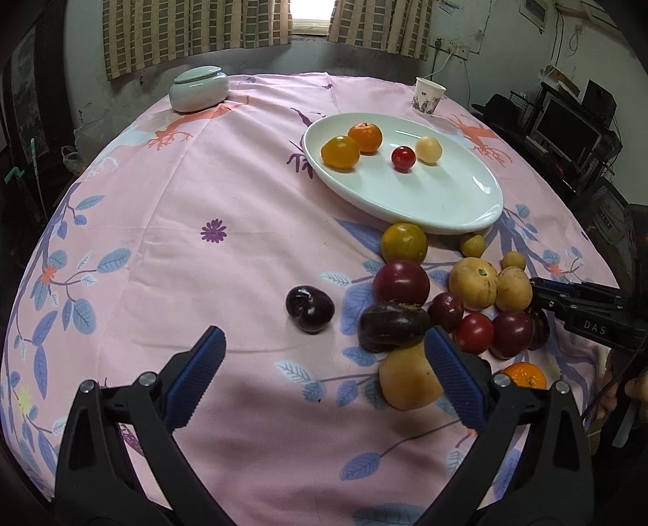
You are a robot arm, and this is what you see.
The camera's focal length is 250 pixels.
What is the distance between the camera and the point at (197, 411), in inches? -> 4.6 inches
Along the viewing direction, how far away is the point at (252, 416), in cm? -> 12.2 centimetres
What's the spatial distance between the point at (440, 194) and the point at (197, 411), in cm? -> 31.6 centimetres
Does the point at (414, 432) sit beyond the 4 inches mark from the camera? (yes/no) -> yes
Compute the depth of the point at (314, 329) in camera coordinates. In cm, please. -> 15.5 centimetres
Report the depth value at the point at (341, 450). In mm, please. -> 113 millimetres
